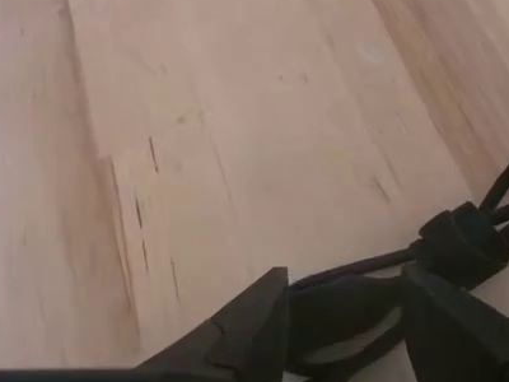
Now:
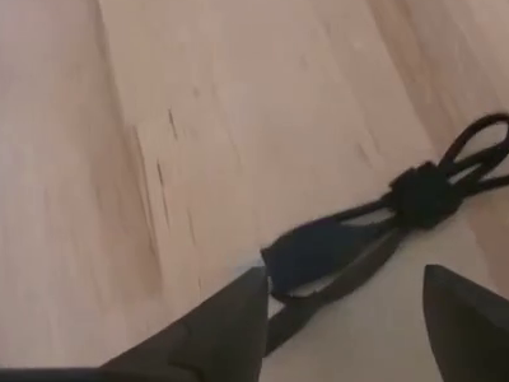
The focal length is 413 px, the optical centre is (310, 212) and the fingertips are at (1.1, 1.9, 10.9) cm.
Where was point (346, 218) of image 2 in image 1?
[369, 270]
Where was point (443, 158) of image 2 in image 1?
[485, 198]
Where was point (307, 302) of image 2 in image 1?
[329, 377]
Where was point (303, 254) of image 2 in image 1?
[320, 310]
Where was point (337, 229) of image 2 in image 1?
[360, 281]
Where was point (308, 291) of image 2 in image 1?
[329, 359]
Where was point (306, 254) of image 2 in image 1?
[322, 312]
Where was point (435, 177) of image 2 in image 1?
[477, 223]
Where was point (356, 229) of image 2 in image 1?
[382, 282]
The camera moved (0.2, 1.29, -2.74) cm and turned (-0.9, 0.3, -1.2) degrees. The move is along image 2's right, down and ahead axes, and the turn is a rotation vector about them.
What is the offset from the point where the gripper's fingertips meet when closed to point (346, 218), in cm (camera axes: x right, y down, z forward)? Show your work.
Match in image 1: (369, 270)
Lens distortion: small
With the camera's turn undone = (369, 270) rotated by (0.9, -0.3, 1.2) degrees = (366, 265)
Parallax in y = 265 - 218 = 47 px
Pixels from centre = 265 - 212 = 53 px
Depth = (focal length * move down - pixels from centre * move ahead) / parallax = (413 * 1.29 - 53 * (-2.74)) / 47 = (532.77 - (-145.22)) / 47 = 677.99 / 47 = 14.4 cm
Right of the camera = (x - centre x) * depth / focal length = (346 - 310) * 14.4 / 413 = 1.3 cm
Down from the camera = (y - centre y) * depth / focal length = (218 - 212) * 14.4 / 413 = 0.2 cm
Offset = (right, down, depth) - fingertips = (1.3, 0.2, 14.4) - (1.1, 1.9, 10.9) = (0.2, -1.7, 3.5) cm
Between the fingers? no
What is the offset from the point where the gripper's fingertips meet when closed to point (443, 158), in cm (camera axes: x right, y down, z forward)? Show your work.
Match in image 1: (485, 198)
Lens distortion: small
With the camera's turn undone = (485, 198) rotated by (0.9, -0.3, 1.2) degrees = (483, 195)
Parallax in x = 483 - 443 = 40 px
Pixels from centre = 483 - 310 = 173 px
Depth = (focal length * move right - pixels from centre * move ahead) / parallax = (413 * 0.2 - 173 * (-2.74)) / 40 = (82.6 - (-474.02)) / 40 = 556.62 / 40 = 13.9 cm
Right of the camera = (x - centre x) * depth / focal length = (443 - 310) * 13.9 / 413 = 4.5 cm
Down from the camera = (y - centre y) * depth / focal length = (158 - 212) * 13.9 / 413 = -1.8 cm
Offset = (right, down, depth) - fingertips = (4.5, -1.8, 13.9) - (1.1, 1.9, 10.9) = (3.4, -3.7, 3.0) cm
Between the fingers? no
